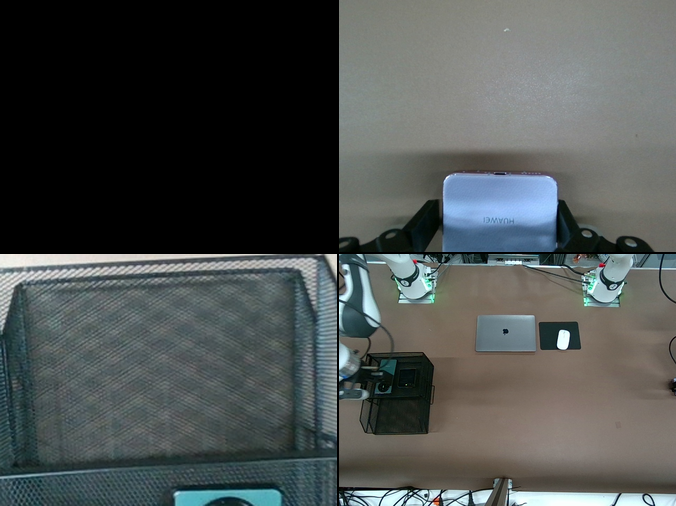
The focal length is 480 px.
Prompt: If I'm looking through this camera, how far away is the spot at pixel (183, 414), in inches?
Response: 17.0 inches

Prompt: What's the camera's distance to the spot at pixel (148, 293), in inches?
Response: 16.7 inches

Prompt: Please report the distance between the lens and the spot at pixel (234, 434). Report lengths in inches.
Response: 17.1 inches

Prompt: Where along the depth axis is the spot at pixel (126, 401), counting from the camera, in inches?
Response: 16.9 inches

Prompt: Depth reading at the spot at pixel (180, 283), in inches?
Response: 16.8 inches

Prompt: Report the depth value at the spot at pixel (303, 358). Report lengths in inches.
Response: 16.4 inches

Prompt: Distance of the spot at pixel (234, 437) from the lens, in inches?
Response: 17.1 inches

